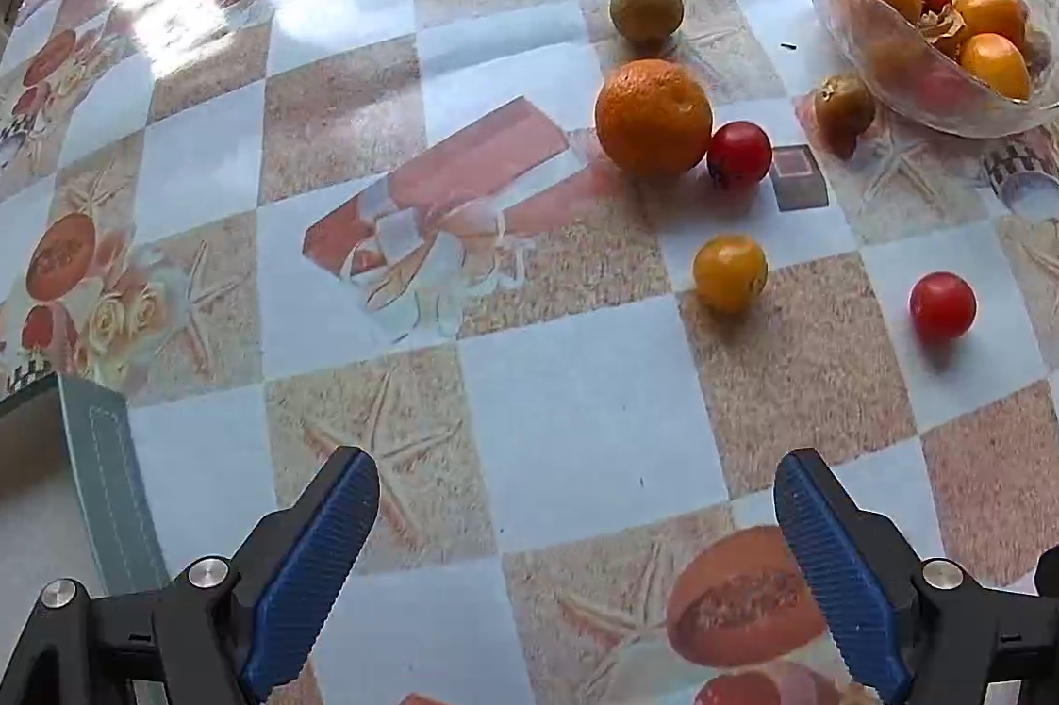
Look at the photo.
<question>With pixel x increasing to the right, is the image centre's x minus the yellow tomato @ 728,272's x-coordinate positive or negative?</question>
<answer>Negative</answer>
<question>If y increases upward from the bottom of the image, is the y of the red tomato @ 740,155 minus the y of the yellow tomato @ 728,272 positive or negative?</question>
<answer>Positive</answer>
